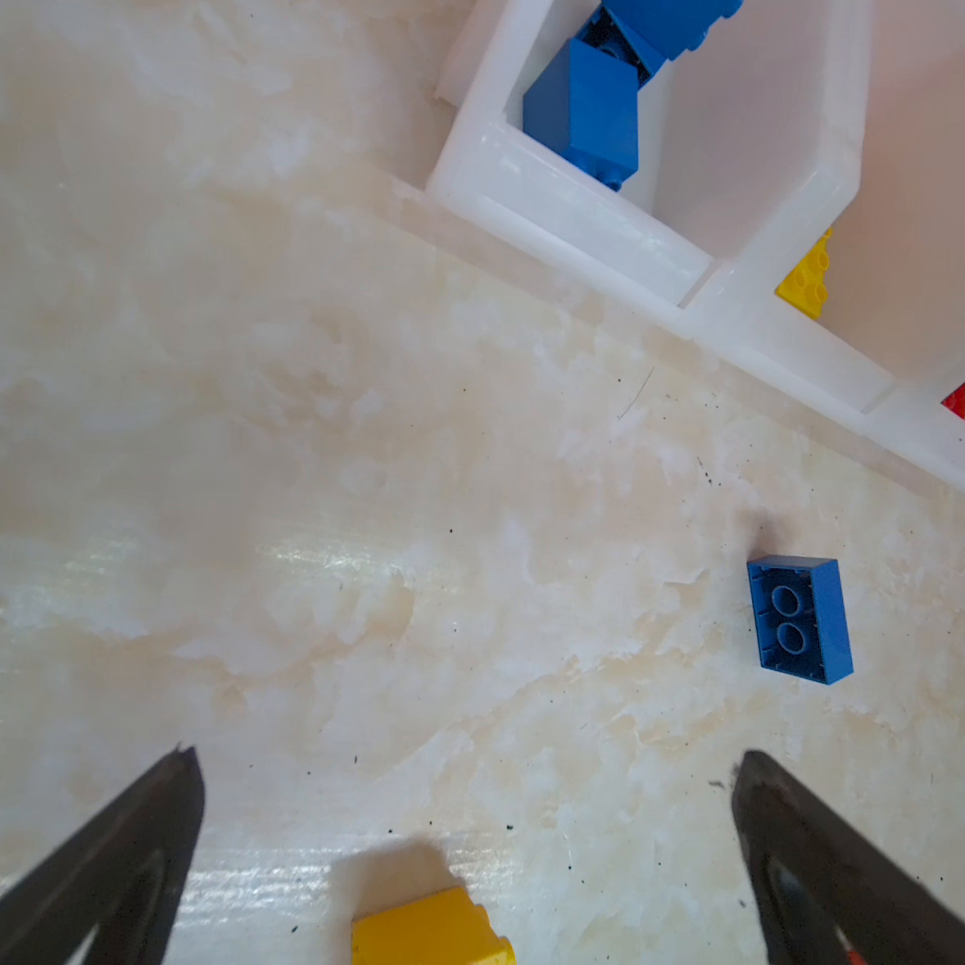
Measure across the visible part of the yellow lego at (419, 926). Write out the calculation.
True span ≈ 4.3 cm
Edge pixels: (352, 926), (489, 926)
Apparent span = 489 − 352 = 137 px
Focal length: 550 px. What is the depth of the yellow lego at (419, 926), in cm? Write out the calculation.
Depth = focal length × true span / apparent span = 550 × 4.3 / 137 = 17.3 cm
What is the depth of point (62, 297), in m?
0.152
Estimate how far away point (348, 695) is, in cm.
17.8
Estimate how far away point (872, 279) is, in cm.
28.0
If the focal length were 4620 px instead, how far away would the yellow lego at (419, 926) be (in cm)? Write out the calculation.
Depth = focal length × true span / apparent span = 4620 × 4.3 / 137 = 145.0 cm
